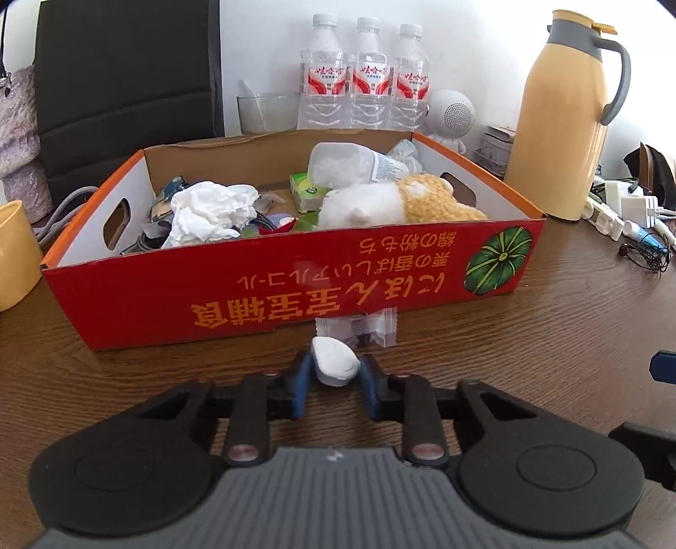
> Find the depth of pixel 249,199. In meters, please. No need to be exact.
I'd say 0.26 meters.
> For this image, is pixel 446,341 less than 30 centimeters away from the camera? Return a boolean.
True
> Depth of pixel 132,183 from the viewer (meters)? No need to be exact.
About 0.25 meters from the camera.
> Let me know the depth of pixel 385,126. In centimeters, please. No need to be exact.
42 centimeters from the camera.
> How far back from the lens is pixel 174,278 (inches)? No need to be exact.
Estimated at 6 inches.
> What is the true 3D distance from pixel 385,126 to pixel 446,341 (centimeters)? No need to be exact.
I get 35 centimeters.
